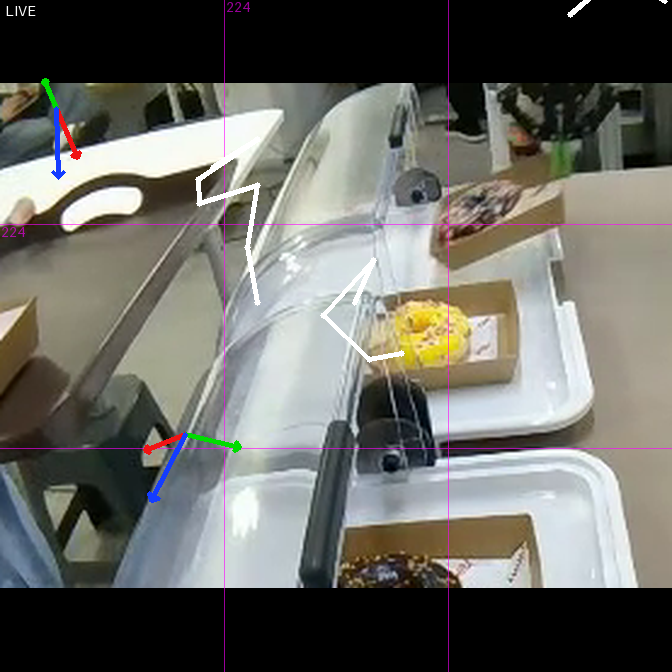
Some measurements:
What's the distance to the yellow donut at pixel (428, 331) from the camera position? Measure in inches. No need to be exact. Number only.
30

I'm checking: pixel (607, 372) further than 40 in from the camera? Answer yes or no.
no

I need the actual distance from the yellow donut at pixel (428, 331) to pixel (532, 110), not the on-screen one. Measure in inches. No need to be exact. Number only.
10

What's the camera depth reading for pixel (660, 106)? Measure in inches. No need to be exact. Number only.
113

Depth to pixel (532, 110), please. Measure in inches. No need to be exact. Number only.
33

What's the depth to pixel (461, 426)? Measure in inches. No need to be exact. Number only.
25

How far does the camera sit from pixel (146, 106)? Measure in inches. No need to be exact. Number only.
168

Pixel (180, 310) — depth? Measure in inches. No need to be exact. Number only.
111

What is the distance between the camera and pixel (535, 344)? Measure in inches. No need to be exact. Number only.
30

